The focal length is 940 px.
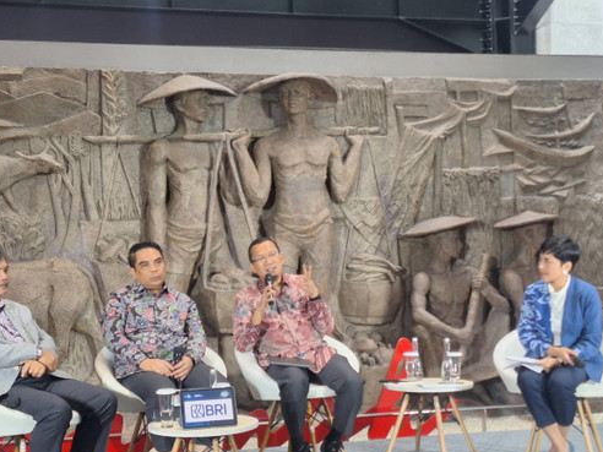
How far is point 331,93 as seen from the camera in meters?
6.38

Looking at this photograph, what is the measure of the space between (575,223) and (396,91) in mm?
1592

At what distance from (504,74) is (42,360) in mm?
4247

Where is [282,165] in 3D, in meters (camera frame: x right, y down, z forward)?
(-0.13, -0.40, 6.22)

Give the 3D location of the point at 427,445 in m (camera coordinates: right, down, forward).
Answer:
(0.68, 1.19, 5.11)

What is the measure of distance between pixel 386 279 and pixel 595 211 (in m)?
1.62

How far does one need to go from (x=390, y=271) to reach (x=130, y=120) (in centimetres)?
203

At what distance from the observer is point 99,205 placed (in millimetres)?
6061

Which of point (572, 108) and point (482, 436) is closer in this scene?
point (482, 436)

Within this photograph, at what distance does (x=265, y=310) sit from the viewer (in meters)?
4.72

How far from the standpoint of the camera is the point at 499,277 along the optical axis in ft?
21.6

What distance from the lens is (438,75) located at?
267 inches

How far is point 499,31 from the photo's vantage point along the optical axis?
8931 millimetres

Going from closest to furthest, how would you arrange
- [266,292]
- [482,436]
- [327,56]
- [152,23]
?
[266,292]
[482,436]
[327,56]
[152,23]

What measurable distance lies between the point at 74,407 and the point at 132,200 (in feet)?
7.53

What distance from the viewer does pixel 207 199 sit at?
618cm

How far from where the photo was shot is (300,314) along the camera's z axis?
187 inches

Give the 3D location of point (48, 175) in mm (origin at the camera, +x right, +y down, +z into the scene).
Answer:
(-1622, -322, 5977)

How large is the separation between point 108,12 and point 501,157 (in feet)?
12.0

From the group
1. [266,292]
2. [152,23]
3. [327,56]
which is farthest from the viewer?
[152,23]

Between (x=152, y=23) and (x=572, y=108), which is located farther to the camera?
(x=152, y=23)

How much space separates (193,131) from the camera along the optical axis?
617 cm

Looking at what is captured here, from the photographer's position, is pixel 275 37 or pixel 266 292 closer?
pixel 266 292
